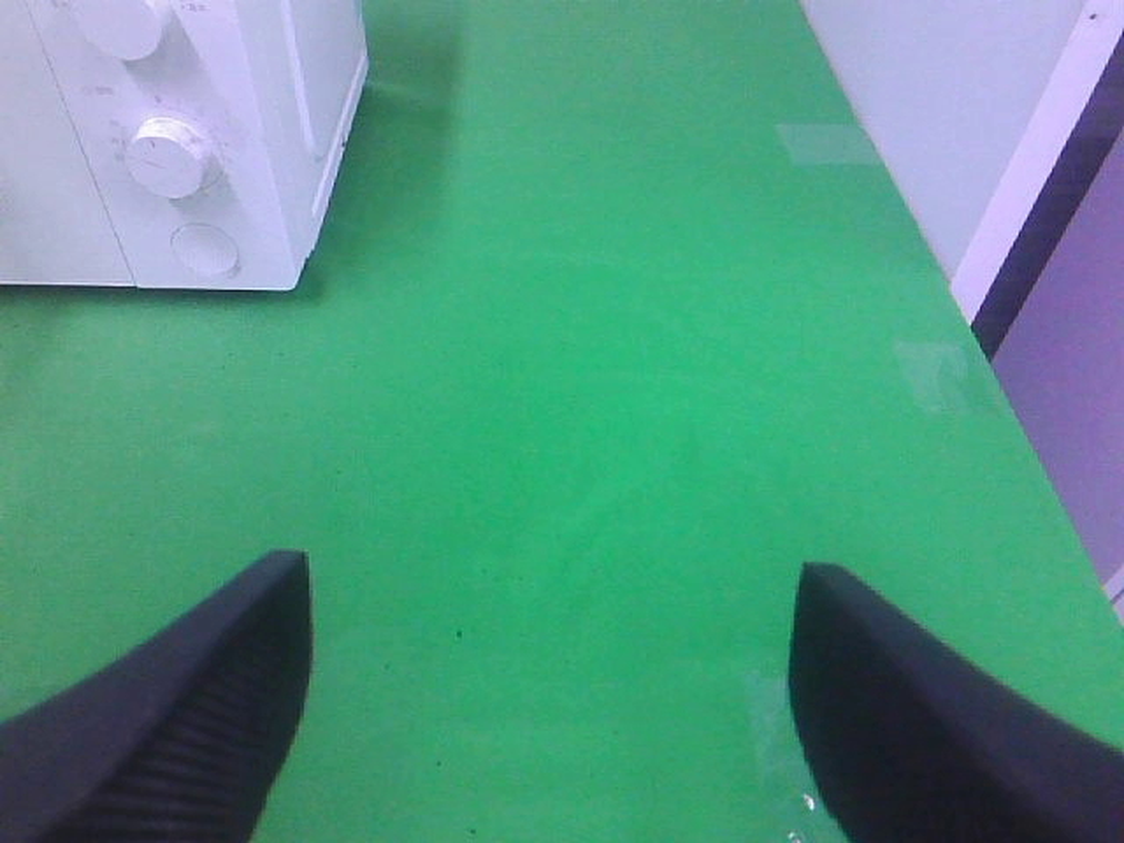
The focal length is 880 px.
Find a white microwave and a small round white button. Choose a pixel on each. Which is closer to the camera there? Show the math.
White microwave: pixel (172, 130), depth ~ 42.9 cm
Small round white button: pixel (204, 246), depth ~ 48.9 cm
Compare the depths: 42.9 < 48.9
Answer: white microwave
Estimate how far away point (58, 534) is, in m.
0.42
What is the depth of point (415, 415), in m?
0.48
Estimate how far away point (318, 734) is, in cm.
36.0
